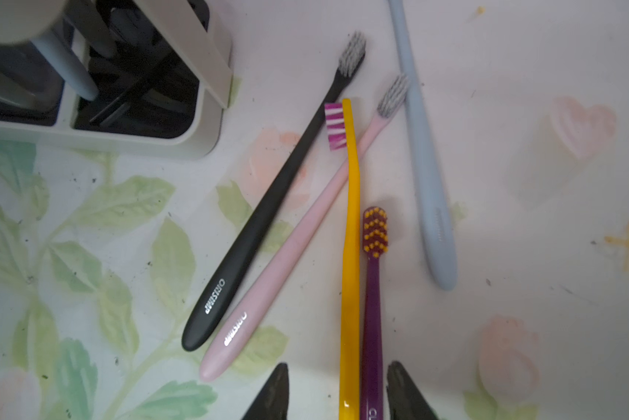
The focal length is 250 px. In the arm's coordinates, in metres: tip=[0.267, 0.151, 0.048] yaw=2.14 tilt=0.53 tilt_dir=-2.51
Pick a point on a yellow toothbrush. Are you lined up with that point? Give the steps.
Yellow toothbrush: pixel (335, 114)
Going straight down, the gripper lands at: (341, 341)
Offset right in the picture: about -0.003 m
Offset up in the picture: about 0.111 m
Picture right, in the arm's axes = (cos(yaw), sin(yaw)) = (cos(2.14), sin(2.14)) = (-0.539, 0.842)
Picture up, in the arm's axes = (-sin(yaw), cos(yaw)) = (-0.842, -0.539)
Move = offset right * picture right + offset up * picture up = -0.003 * (-0.539, 0.842) + 0.111 * (-0.842, -0.539) = (-0.092, -0.062) m
New position = tip + move = (0.267, 0.151) + (-0.092, -0.062) = (0.175, 0.089) m
Length of the move = sqrt((-0.092)^2 + (-0.062)^2) = 0.111 m
Lined up (within 0.02 m)? 0.111 >= 0.02, so no
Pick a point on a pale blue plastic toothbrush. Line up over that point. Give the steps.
Pale blue plastic toothbrush: pixel (434, 214)
Going straight down, the gripper lands at: (341, 341)
Offset right in the picture: about 0.051 m
Offset up in the picture: about 0.063 m
Picture right, in the arm's axes = (cos(yaw), sin(yaw)) = (cos(2.14), sin(2.14)) = (-0.539, 0.842)
Picture up, in the arm's axes = (-sin(yaw), cos(yaw)) = (-0.842, -0.539)
Move = offset right * picture right + offset up * picture up = 0.051 * (-0.539, 0.842) + 0.063 * (-0.842, -0.539) = (-0.081, 0.009) m
New position = tip + move = (0.267, 0.151) + (-0.081, 0.009) = (0.186, 0.160) m
Length of the move = sqrt((-0.081)^2 + 0.009^2) = 0.081 m
Lined up before moving (within 0.02 m)? 0.081 >= 0.02, so no
